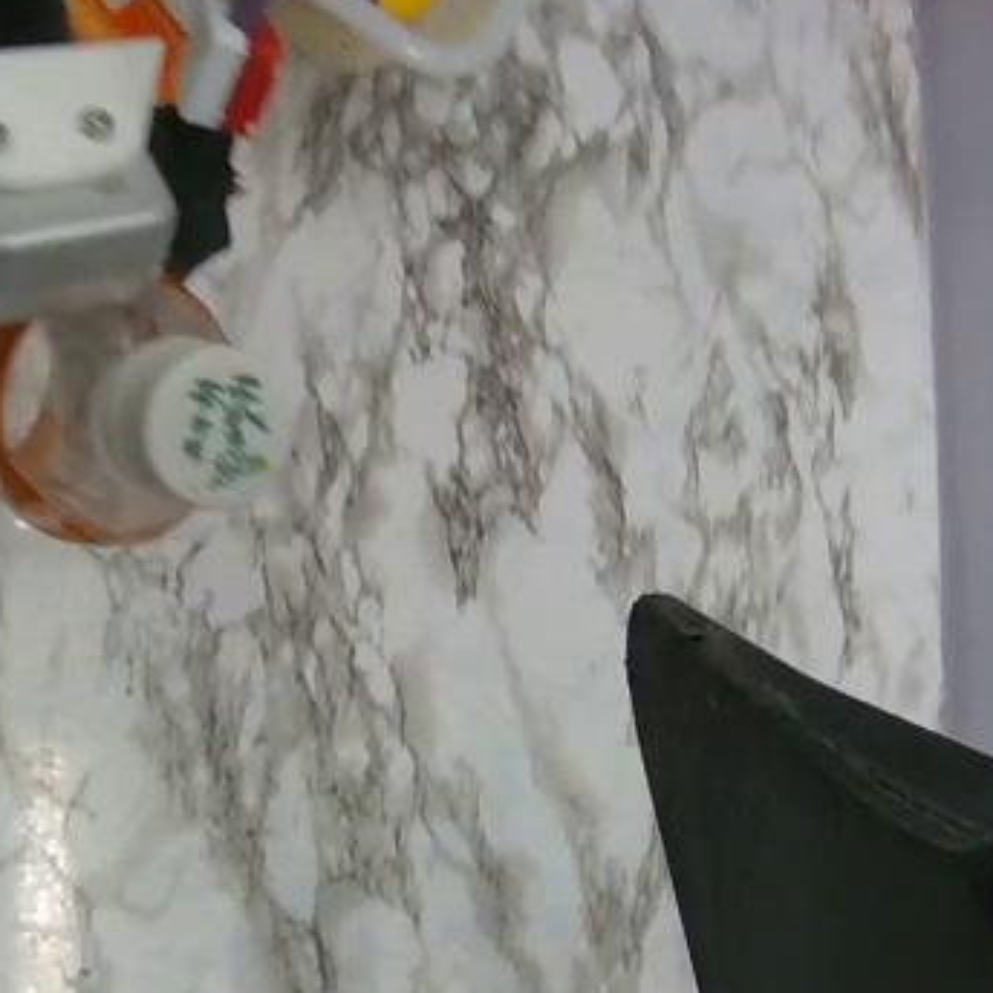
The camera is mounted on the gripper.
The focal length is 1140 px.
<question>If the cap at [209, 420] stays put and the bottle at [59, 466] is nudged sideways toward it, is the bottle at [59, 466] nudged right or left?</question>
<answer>right</answer>
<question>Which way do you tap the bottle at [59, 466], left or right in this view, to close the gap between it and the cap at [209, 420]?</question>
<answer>right</answer>
